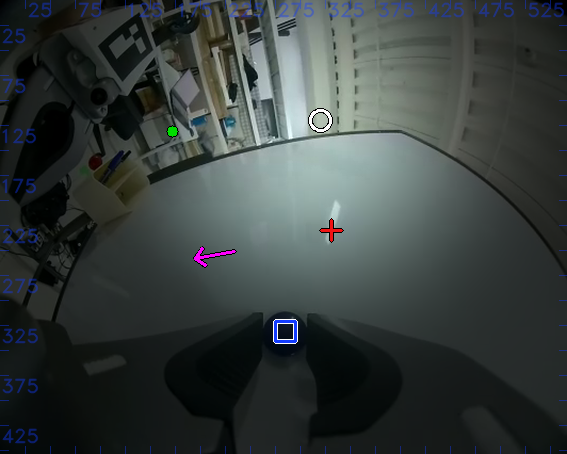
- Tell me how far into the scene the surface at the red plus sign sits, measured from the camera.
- About 17.1 cm.
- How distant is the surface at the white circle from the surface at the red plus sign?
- About 288.7 cm.
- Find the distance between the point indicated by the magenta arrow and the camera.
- About 16.2 cm.
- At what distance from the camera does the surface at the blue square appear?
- About 9.1 cm.
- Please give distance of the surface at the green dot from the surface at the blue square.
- About 235.8 cm.
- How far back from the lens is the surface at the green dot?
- About 158.7 cm.
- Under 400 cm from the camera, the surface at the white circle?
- Yes.
